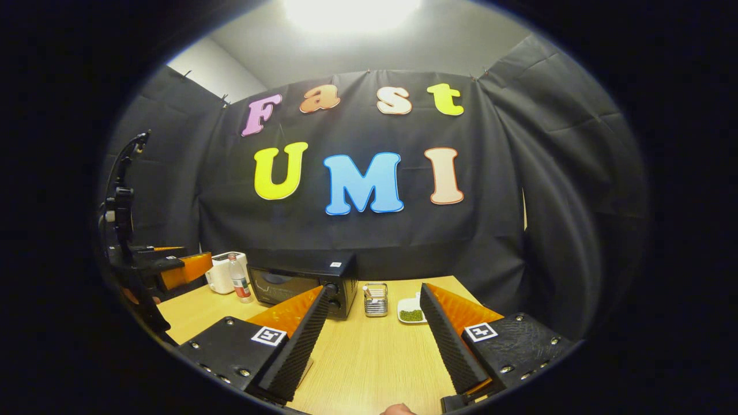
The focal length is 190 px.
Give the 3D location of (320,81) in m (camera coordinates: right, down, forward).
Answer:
(-0.333, -0.964, 0.901)

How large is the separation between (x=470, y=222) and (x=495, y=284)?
0.394m

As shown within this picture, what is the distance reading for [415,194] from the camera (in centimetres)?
81.2

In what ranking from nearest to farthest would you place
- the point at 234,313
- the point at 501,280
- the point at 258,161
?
the point at 234,313, the point at 501,280, the point at 258,161

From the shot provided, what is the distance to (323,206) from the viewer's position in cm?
85.2

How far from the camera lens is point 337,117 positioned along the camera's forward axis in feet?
2.847

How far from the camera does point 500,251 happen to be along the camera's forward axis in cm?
72.6

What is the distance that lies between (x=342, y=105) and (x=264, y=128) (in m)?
0.498

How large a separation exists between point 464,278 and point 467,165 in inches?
24.08

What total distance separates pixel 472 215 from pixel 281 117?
3.971 ft

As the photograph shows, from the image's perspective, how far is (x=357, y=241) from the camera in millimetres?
829

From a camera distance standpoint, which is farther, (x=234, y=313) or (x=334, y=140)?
(x=334, y=140)

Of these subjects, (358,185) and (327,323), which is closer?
(327,323)

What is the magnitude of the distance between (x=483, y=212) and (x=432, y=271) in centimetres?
39.2

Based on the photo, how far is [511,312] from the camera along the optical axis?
641 mm

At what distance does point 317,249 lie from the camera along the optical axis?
33.57 inches

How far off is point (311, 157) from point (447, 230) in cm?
75.9

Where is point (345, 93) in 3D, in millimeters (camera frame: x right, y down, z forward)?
(-150, -787, 878)

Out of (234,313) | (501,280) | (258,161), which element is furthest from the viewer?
(258,161)

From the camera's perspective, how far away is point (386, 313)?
0.488 m

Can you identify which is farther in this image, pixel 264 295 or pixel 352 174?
pixel 352 174

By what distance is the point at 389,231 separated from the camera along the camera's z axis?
2.674 ft

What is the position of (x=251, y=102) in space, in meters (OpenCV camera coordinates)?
(-0.856, -0.885, 0.904)
